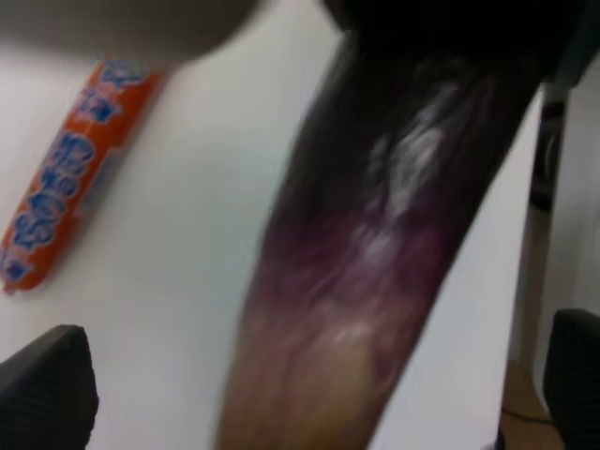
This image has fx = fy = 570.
Question: So how far away from us is the red printed sausage stick near (66,201) in this picture?
Answer: That's 273 mm.

Question: What distance is there between pixel (540,428) and pixel (531,261)?
Answer: Close to 246 mm.

